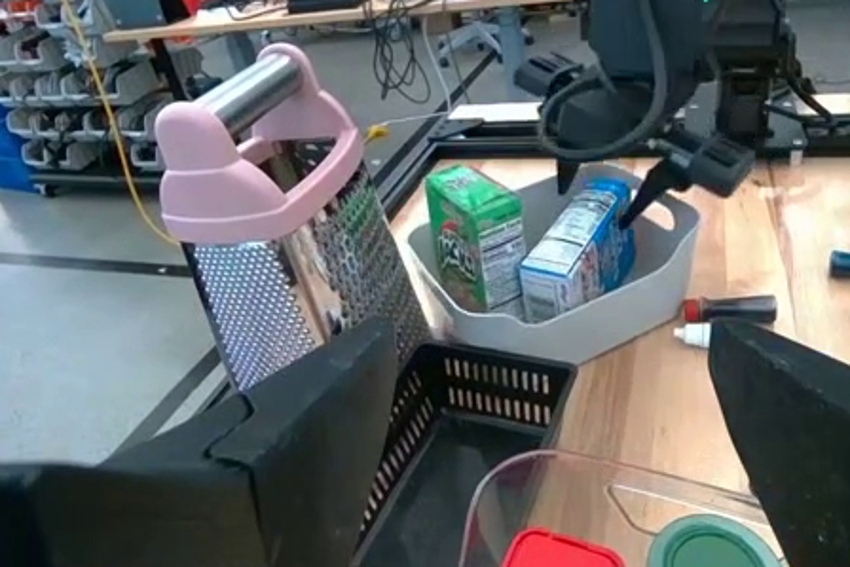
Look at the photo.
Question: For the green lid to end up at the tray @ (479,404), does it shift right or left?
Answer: left

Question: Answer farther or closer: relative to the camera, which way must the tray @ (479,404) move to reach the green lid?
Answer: closer

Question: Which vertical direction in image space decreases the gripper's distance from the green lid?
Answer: down

